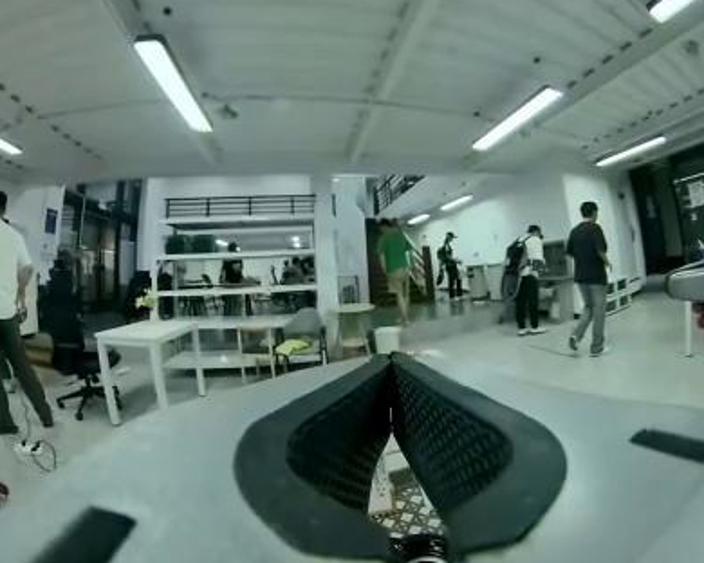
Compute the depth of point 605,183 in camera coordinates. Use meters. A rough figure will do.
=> 3.58 m
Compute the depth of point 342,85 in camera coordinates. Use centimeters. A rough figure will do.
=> 208 cm
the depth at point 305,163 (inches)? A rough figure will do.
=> 140 in
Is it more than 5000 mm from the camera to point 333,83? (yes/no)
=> no
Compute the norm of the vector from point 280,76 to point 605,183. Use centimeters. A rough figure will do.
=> 560 cm
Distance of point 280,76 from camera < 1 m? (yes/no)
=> no
